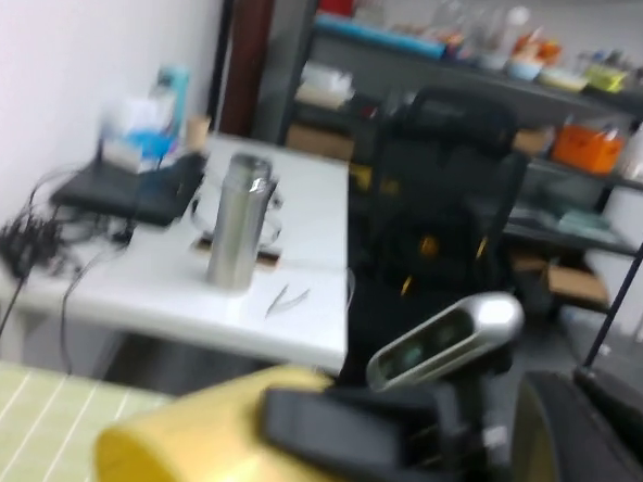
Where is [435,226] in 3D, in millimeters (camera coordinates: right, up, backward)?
(361, 47, -2101)

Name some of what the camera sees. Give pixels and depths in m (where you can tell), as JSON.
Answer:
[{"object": "cup", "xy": [187, 455]}, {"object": "white table", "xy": [295, 309]}, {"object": "steel flask", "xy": [238, 223], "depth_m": 1.047}]

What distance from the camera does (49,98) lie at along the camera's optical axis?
41.64 inches

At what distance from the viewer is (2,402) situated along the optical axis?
0.72m

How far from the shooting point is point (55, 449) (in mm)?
668

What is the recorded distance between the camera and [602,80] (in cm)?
269.6

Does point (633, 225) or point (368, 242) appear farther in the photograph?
point (633, 225)

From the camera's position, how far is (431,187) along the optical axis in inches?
81.32

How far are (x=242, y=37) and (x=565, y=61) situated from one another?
130.6 centimetres

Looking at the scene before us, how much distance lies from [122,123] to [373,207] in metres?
0.97

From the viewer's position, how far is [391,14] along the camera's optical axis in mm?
2530

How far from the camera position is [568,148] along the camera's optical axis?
265.7 centimetres

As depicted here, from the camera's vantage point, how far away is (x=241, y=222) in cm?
104.7

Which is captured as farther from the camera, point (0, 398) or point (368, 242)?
point (368, 242)

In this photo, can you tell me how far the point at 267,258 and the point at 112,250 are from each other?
0.926 ft

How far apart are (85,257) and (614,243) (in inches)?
88.06

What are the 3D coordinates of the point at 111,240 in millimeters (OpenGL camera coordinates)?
(-361, 1, -1135)

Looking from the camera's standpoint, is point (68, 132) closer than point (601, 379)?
No
